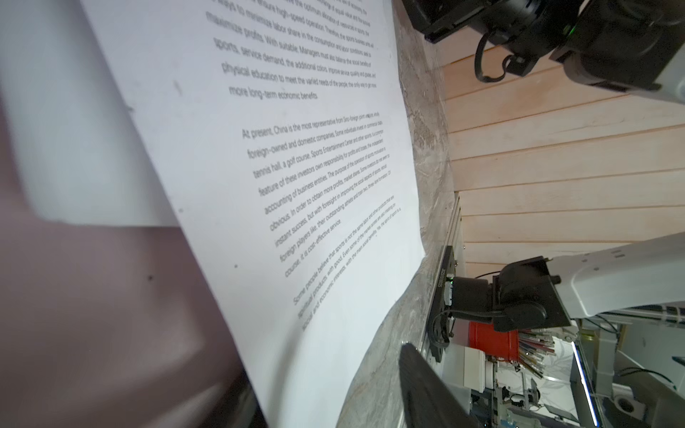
[request] Estimate the camera's range to pixel (397, 369). (in inches)
[reply] around 8.8 in
[request] How far back from the lens is pixel (375, 54), in inches?
[reply] around 7.4 in
[request] Give an estimate of the distance between pixel (375, 54) and pixel (424, 218). (in inches)
[reply] around 7.8 in
[request] Is pixel (424, 218) or pixel (507, 44) the nearer one?
[reply] pixel (507, 44)
[request] Assess if pixel (247, 348) is at a larger distance from the camera than pixel (363, 372). Reply YES or NO.
[reply] NO
[request] How far away does pixel (309, 404) sit from the point where this was shot, in inches?
[reply] around 4.5 in
[request] Compute the norm of the vector from pixel (247, 348) to pixel (507, 44). (in inches)
[reply] around 13.1 in
[request] Length of the straight line joining pixel (397, 369) and pixel (309, 404), in inches?
[reply] around 5.4 in
